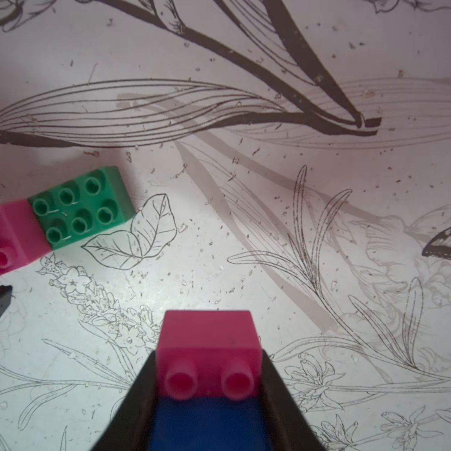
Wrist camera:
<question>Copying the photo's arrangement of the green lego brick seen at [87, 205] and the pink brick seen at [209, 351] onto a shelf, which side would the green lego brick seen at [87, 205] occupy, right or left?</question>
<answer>Left.</answer>
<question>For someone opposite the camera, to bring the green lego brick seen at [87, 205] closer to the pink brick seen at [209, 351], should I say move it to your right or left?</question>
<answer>Left.</answer>
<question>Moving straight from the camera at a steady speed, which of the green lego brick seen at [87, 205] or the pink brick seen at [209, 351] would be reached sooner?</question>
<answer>The pink brick.</answer>
